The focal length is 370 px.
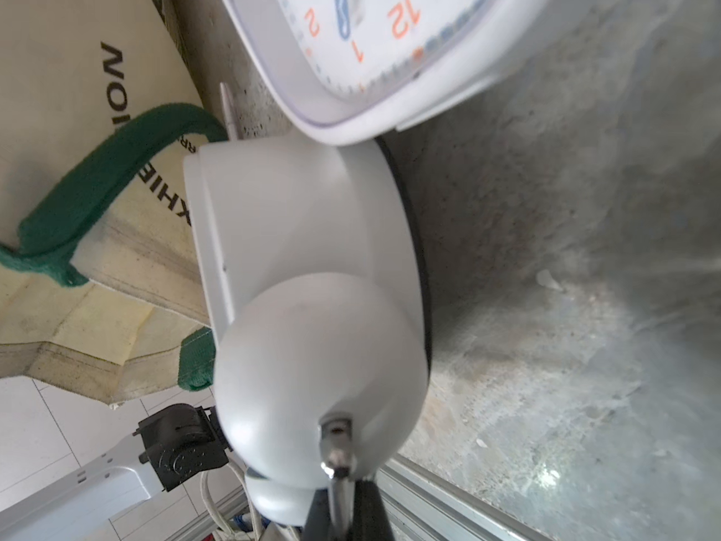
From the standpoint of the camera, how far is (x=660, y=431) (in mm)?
93

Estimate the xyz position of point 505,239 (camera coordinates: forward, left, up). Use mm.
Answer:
(108, -41, 8)

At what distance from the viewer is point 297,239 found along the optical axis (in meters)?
0.095

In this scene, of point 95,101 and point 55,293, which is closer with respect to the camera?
point 95,101

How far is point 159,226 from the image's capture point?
0.607ft

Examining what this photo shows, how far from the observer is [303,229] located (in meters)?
0.096

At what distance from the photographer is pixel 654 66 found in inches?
2.71

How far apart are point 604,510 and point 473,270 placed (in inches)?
3.20

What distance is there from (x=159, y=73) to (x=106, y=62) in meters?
0.031

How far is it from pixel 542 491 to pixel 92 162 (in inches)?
8.28

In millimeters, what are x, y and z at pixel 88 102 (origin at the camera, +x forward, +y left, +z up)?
(159, 117, 67)

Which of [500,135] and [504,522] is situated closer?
[500,135]

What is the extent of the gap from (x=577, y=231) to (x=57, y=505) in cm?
53.0

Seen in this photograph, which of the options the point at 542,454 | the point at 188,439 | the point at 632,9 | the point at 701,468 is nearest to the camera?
the point at 632,9

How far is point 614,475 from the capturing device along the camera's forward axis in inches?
4.28

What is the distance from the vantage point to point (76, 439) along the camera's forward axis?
679 mm

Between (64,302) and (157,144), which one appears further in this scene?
(64,302)

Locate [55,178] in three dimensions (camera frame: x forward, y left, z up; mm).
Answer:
(142, 118, 33)

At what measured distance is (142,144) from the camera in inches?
6.55

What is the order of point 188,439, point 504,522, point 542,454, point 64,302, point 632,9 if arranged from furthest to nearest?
point 188,439 → point 64,302 → point 504,522 → point 542,454 → point 632,9

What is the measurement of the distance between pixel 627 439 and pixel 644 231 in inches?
2.21

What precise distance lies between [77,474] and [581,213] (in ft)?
1.775

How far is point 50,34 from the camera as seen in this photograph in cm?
14.8
